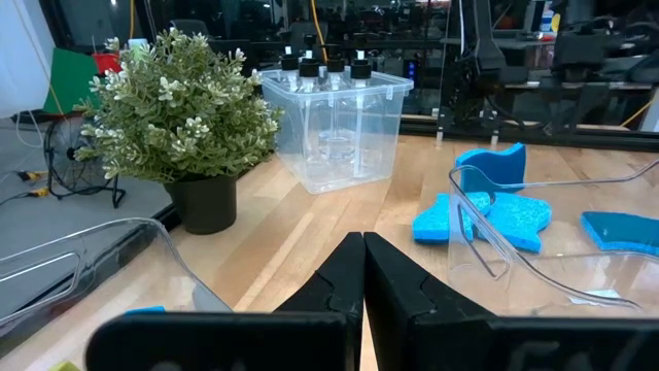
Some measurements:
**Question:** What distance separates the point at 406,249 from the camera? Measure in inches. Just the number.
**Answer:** 14.6

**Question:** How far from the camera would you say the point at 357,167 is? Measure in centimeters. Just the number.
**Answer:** 50.0

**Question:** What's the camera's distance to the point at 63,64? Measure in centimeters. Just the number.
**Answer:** 407.9

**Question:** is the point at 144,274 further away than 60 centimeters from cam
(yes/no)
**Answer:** No

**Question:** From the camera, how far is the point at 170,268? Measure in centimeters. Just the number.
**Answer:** 34.7

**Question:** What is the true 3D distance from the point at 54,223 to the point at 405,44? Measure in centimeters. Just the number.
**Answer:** 327.8

